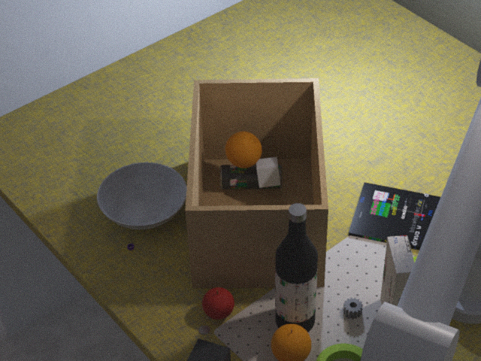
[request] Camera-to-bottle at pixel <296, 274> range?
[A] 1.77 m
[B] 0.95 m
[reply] A
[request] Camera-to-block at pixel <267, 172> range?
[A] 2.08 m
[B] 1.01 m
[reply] A
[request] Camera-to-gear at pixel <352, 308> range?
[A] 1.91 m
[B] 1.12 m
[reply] A
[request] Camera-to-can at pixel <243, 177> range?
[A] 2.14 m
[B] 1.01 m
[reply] A
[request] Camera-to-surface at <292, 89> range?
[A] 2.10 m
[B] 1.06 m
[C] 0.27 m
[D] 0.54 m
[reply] A
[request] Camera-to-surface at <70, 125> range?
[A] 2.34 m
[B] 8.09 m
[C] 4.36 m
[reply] A
